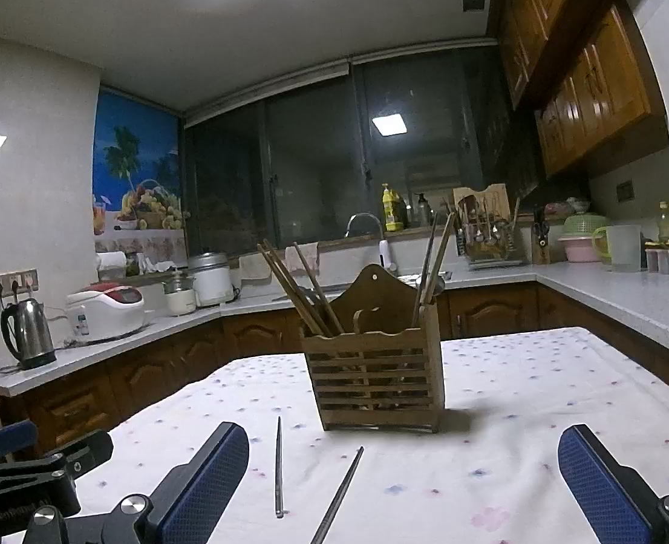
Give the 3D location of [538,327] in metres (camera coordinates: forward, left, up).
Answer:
(1.287, -0.788, -0.206)

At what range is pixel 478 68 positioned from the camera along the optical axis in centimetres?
196.0

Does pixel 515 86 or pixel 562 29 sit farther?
pixel 515 86

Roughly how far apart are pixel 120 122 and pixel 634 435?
2658mm

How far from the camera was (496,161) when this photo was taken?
1.95 m

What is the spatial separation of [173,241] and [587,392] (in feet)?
8.39

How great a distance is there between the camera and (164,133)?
2.39 metres

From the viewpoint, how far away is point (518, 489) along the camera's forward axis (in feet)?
0.74

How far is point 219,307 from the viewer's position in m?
1.94

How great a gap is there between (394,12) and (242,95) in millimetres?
1213

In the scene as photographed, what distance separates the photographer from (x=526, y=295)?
1.30m

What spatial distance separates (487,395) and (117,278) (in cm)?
191.9

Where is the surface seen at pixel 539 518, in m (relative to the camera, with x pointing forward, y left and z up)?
(0.186, -0.135, -0.168)

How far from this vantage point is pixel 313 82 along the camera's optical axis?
227.5cm

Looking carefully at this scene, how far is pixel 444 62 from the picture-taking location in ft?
6.65

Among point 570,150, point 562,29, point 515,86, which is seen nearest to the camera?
point 562,29

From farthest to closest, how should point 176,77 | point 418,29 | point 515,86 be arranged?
point 176,77, point 418,29, point 515,86

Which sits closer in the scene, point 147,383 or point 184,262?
point 147,383

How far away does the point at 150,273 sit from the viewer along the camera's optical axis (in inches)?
78.26

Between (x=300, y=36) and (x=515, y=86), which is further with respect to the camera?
(x=300, y=36)

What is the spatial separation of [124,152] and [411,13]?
1.87 metres

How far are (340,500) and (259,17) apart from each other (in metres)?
2.16

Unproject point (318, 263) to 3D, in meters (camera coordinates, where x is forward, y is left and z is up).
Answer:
(2.148, 0.092, 0.049)
